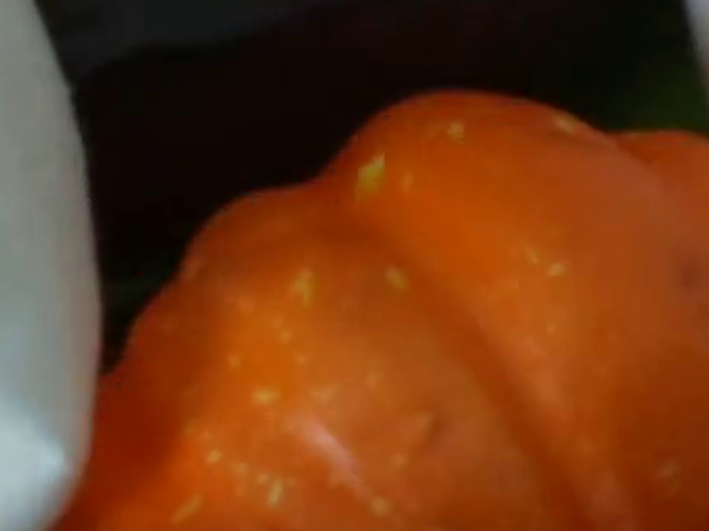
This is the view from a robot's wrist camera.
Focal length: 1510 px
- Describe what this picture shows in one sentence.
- A blurry close-up of a shiny orange, ribbed object that looks like a pumpkin or squash, against a dark background with pale, smooth shapes at the edges.
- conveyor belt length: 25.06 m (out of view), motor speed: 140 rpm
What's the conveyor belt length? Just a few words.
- 25.06 m
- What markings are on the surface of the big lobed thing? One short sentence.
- It has scattered small yellowish flecks.
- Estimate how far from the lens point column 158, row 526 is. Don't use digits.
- eleven centimetres
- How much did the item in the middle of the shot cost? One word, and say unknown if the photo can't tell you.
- Unknown
